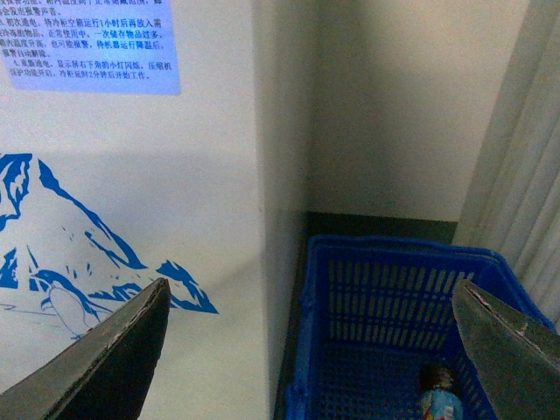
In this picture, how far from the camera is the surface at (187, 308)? Roughly 28.1 cm.
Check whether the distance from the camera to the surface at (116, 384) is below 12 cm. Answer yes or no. Yes.
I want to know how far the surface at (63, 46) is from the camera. Roughly 18.8 cm.
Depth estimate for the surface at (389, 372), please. Roughly 65.1 cm.
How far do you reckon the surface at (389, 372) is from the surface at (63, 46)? Roughly 68.6 cm.
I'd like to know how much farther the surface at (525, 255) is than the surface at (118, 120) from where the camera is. Roughly 36.0 cm.
